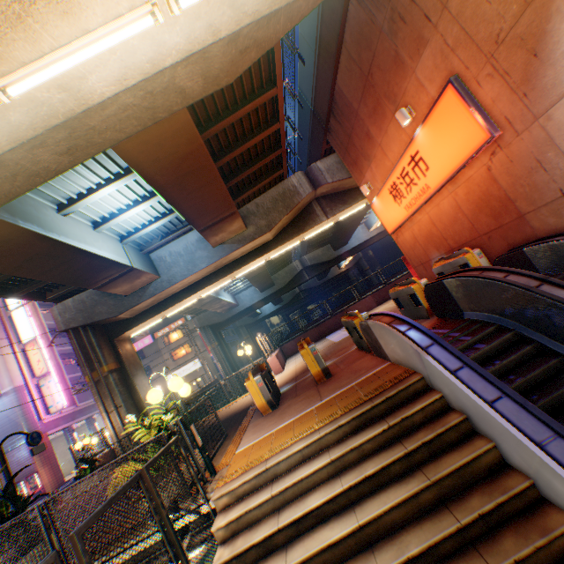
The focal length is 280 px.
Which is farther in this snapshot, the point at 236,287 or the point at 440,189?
the point at 236,287

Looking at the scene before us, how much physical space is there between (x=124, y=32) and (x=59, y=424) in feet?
107

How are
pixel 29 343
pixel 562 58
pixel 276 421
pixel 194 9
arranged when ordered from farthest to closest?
pixel 29 343 > pixel 276 421 > pixel 562 58 > pixel 194 9

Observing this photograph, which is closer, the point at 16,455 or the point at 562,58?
the point at 562,58

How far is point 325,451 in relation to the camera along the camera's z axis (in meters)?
4.50

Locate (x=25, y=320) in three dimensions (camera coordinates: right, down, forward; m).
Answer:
(-23.94, 3.57, 26.28)

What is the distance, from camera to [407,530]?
3.33m

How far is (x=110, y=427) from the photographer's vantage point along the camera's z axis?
14969 mm

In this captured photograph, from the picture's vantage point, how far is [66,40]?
354cm

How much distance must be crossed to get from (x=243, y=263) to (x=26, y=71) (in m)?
13.3

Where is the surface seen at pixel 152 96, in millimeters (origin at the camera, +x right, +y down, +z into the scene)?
(-2485, -3546, 5391)

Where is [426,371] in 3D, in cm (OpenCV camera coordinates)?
(226, 140, 440)

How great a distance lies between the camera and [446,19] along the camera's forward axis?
19.2ft

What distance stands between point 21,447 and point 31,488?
345 centimetres

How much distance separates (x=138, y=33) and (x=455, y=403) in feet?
22.1

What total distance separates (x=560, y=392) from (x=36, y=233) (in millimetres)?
12108

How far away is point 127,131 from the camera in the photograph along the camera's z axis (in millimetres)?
5781

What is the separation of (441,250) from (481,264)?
215cm

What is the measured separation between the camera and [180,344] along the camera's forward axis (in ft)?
160

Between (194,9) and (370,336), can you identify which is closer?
(194,9)

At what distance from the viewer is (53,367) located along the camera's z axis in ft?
91.8

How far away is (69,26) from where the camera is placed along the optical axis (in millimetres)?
3436

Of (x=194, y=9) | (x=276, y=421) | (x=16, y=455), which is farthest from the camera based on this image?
(x=16, y=455)
